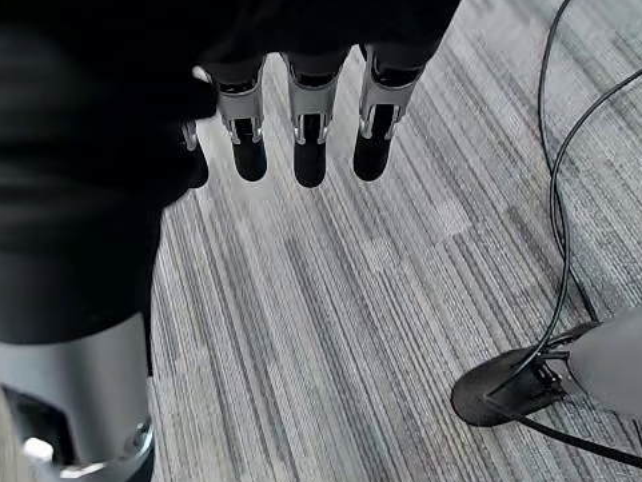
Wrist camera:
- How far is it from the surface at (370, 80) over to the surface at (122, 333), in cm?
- About 10.5 cm
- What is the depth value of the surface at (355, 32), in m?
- About 0.070 m
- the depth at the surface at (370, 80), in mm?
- About 134 mm
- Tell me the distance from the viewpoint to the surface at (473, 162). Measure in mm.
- About 621 mm
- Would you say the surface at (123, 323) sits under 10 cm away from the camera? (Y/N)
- Y
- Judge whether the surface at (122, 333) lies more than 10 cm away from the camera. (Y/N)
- N
